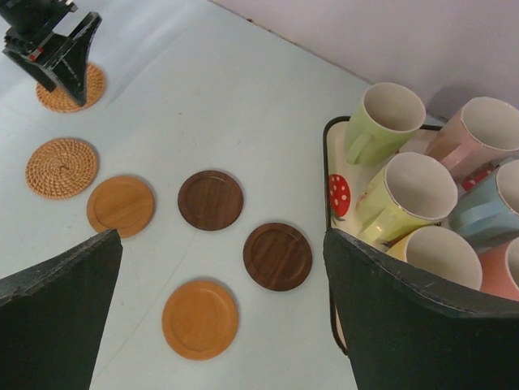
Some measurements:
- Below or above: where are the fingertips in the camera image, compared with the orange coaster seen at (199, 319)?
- above
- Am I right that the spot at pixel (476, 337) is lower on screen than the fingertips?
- yes
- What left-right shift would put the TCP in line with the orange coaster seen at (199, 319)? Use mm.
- 28 mm left
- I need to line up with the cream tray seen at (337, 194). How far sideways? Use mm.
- 164 mm right
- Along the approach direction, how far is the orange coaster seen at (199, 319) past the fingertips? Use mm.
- about 67 mm
